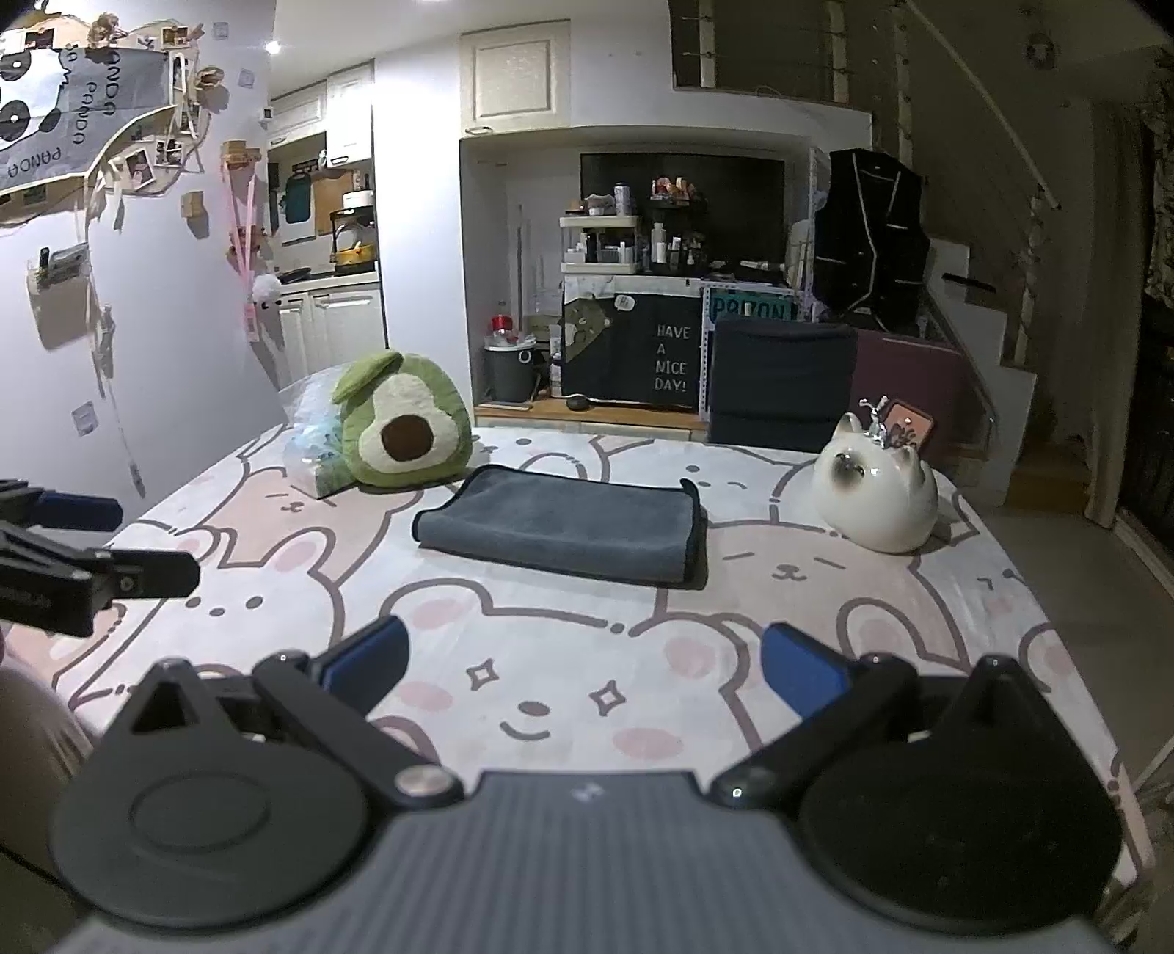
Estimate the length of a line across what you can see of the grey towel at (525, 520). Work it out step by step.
True span ≈ 30.1 cm
Endpoints: (422, 512), (703, 535)
Apparent span = √((703 − 422)² + (535 − 512)²) = 282 px
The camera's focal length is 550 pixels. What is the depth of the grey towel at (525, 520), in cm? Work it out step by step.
Distance = focal length × true span ÷ apparent span = 550 × 30.1 ÷ 282 = 58.7 cm
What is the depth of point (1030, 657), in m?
0.376
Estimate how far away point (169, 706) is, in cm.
6.8
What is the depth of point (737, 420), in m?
1.389
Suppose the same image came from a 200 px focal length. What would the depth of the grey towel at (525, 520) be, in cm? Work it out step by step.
Distance = focal length × true span ÷ apparent span = 200 × 30.1 ÷ 282 = 21.3 cm
